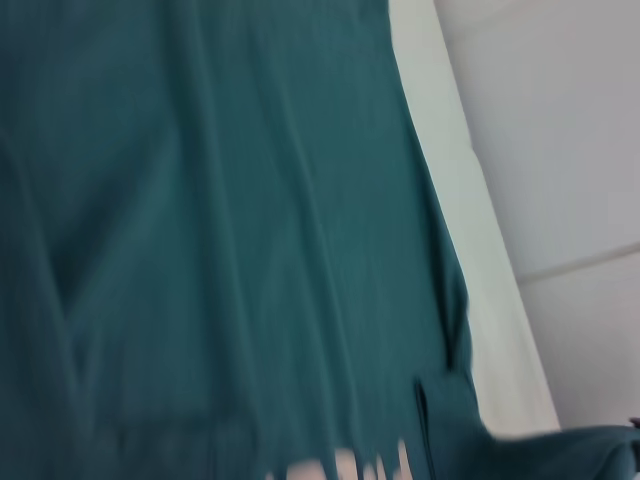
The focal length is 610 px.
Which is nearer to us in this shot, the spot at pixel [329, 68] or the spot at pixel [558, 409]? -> spot at pixel [329, 68]
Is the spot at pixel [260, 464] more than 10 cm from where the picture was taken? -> Yes
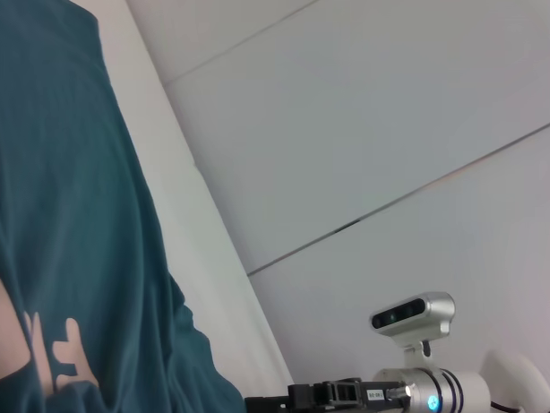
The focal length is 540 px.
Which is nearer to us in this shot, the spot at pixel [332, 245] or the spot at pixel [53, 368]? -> spot at pixel [53, 368]
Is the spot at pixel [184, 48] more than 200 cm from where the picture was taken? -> No
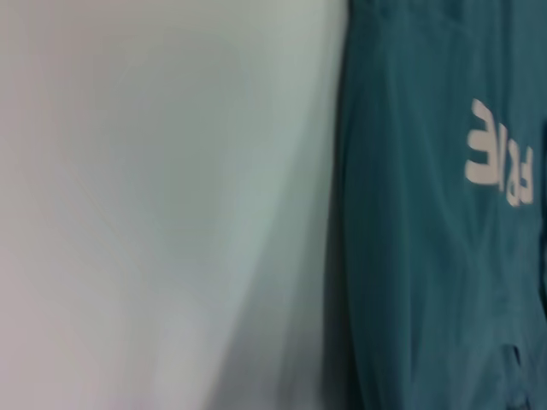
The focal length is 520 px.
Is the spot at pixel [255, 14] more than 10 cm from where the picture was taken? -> Yes
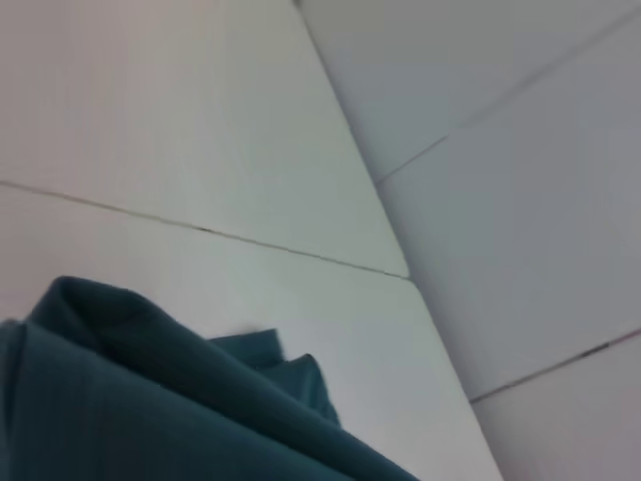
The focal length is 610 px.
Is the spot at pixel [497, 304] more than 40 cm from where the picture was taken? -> Yes
